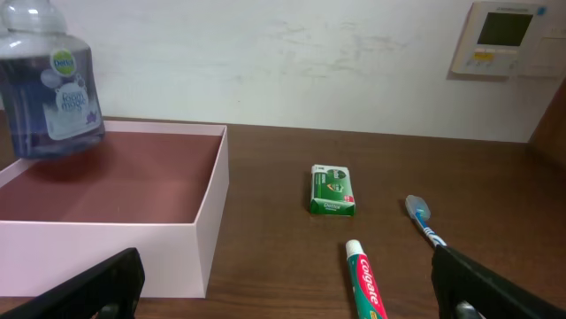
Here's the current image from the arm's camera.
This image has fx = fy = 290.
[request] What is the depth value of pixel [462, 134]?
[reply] Roughly 63.4 centimetres.
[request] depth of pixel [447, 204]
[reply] Looks like 41.6 centimetres.
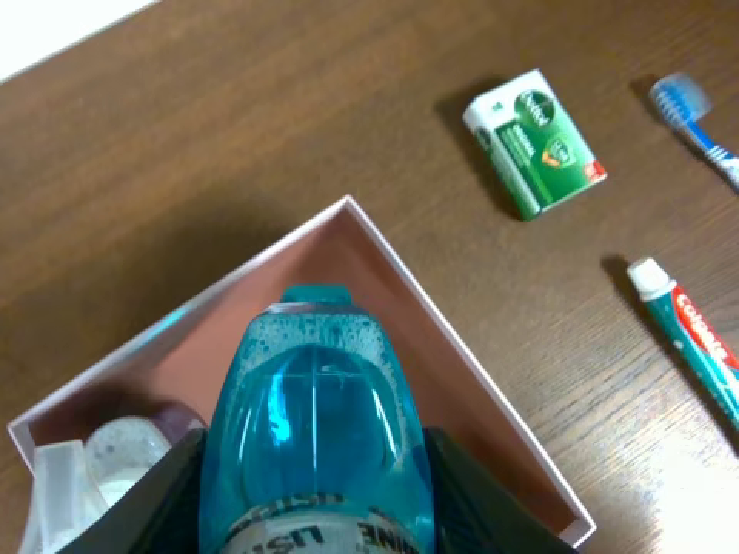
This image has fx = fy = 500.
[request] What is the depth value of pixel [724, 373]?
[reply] Roughly 33.4 centimetres.
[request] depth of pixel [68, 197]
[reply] Looks like 32.1 centimetres.
